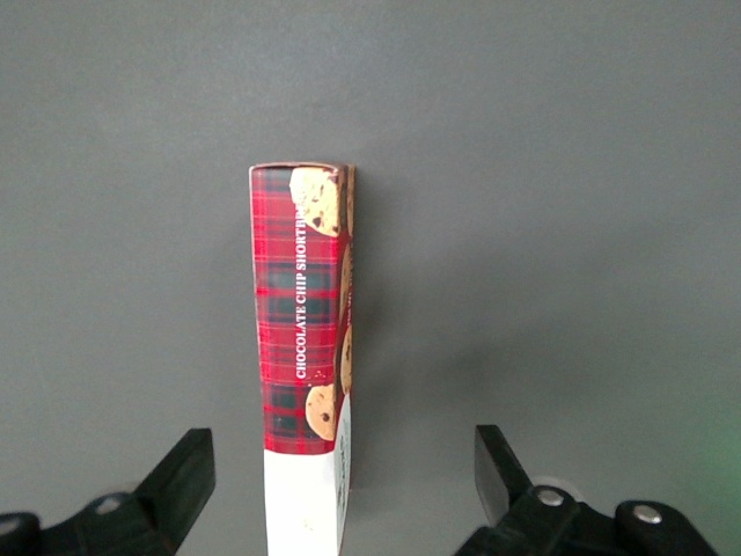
- how far do my fingers have to go to hit the dark-red plaid carton at (302, 199), each way
Give it in metres. A rough figure will do.
- Left 0.02 m / up 0.08 m / forward 0.05 m
